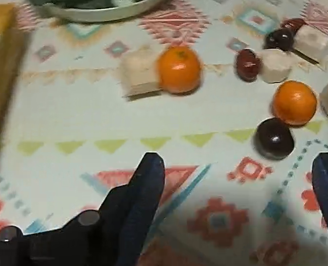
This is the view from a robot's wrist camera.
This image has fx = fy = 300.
Quick one: depth of the surface at (134, 219)? Roughly is fine.

approx. 9 cm

is the surface at (322, 25) behind the surface at (137, 206) depth-wise

yes

What is the distance between the camera and the surface at (179, 183)? Roughly is fine.

approx. 19 cm

How far is the surface at (134, 219) away from the surface at (179, 183)? Roughly is fine.

approx. 10 cm

Find the distance between the surface at (171, 124) and the camera. Roughly is fine.

approx. 22 cm

Estimate the camera's range to the surface at (199, 99). Roughly is fine.

approx. 23 cm

Let me know the depth of the surface at (267, 63). Roughly is fine.

approx. 23 cm

